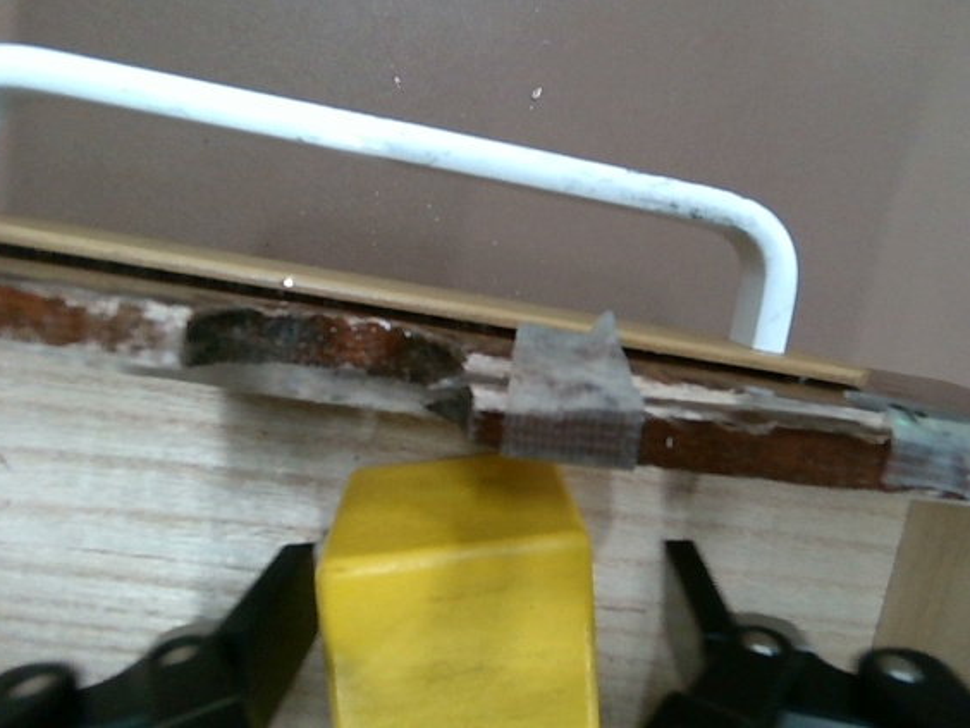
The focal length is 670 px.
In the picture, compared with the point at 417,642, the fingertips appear higher.
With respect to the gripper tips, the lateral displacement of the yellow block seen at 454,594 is 3 mm to the left.
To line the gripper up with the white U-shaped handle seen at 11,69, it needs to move 77 mm to the left.
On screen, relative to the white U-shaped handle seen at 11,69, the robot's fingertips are lower.
